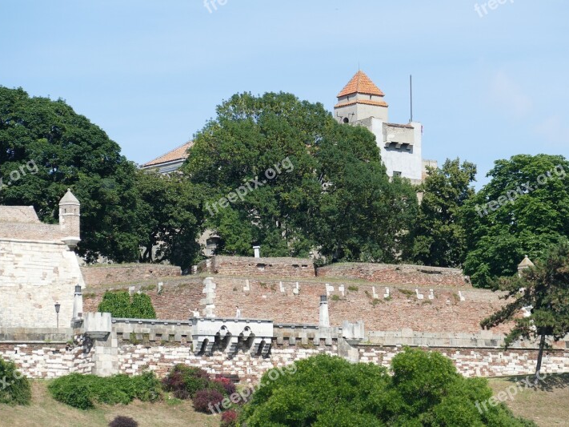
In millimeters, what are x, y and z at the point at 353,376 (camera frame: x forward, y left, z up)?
(46459, -2105, -4995)

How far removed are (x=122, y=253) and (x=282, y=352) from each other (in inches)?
629

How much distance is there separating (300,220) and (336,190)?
2.21m

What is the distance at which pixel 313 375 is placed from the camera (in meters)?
46.4

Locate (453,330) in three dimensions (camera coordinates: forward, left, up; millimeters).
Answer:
(64006, -7112, -4922)

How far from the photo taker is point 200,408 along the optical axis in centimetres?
5016

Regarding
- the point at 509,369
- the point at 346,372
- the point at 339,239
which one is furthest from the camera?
the point at 339,239

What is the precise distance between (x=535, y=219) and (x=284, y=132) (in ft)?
42.0

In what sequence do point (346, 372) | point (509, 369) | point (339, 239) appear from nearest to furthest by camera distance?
1. point (346, 372)
2. point (509, 369)
3. point (339, 239)

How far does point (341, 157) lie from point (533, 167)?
10370 millimetres

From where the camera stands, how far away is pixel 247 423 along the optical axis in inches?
1809

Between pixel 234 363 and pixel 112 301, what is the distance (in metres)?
7.53

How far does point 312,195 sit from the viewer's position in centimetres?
7008

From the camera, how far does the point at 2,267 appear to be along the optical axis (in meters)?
59.1

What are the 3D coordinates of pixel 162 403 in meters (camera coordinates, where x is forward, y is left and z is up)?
(50.34, 4.04, -6.29)

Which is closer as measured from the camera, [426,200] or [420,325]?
[420,325]

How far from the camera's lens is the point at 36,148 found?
6622cm

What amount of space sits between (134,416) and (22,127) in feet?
72.9

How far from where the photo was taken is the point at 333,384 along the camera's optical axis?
46.2 m

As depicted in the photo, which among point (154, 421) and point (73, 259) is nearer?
point (154, 421)

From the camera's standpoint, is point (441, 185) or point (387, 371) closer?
point (387, 371)

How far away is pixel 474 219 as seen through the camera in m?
75.7

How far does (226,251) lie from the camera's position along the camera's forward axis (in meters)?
68.9
